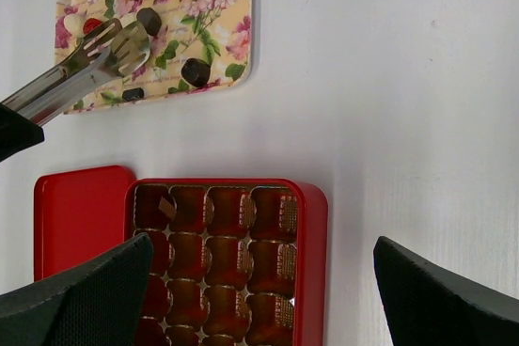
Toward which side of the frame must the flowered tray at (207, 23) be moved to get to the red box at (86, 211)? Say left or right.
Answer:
left
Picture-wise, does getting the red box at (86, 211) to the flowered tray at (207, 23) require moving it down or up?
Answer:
up
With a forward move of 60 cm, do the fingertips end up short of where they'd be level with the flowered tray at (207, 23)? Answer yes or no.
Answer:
no
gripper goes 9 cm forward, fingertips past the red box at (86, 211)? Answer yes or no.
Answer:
no
